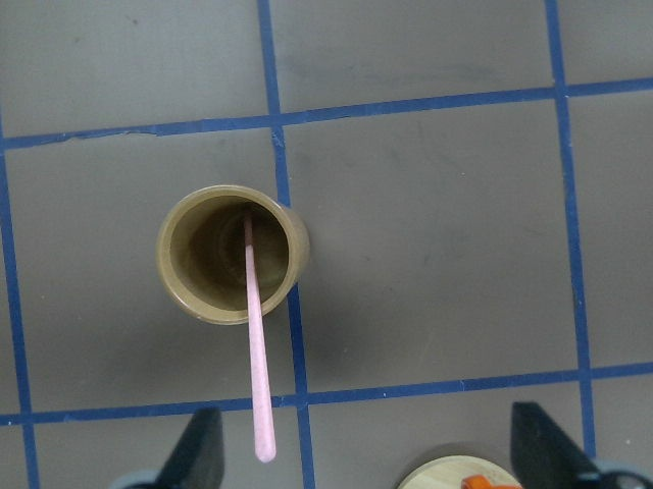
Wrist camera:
In this image, is the spot at pixel (x=176, y=266) over 20 inches away from the camera? Return a boolean.
false

Estimate how far from the lens the spot at pixel (x=492, y=108) is. Give it in inches. Leave out the unit.
15.5

Which is closer to the camera if you compare the spot at pixel (x=447, y=45) and the spot at pixel (x=296, y=241)?
spot at pixel (x=296, y=241)

